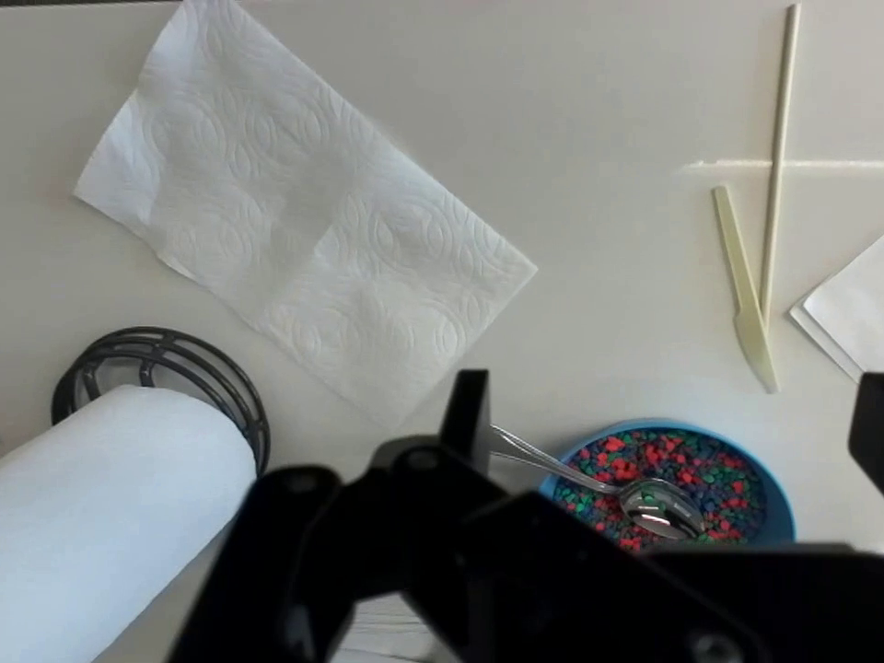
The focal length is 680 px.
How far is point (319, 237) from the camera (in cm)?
47.2
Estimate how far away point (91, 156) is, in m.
0.473
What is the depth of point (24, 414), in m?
0.563
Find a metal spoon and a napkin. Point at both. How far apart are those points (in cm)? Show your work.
Metal spoon: at (657, 505), depth ≈ 46.8 cm
Napkin: at (244, 168), depth ≈ 46.3 cm
Offset across the image ≈ 36.6 cm
Depth offset = 46.8 − 46.3 = 0.5 cm
Distance = √(offset across the image² + depth offset²) = √(36.6² + 0.5²) = 36.6 cm
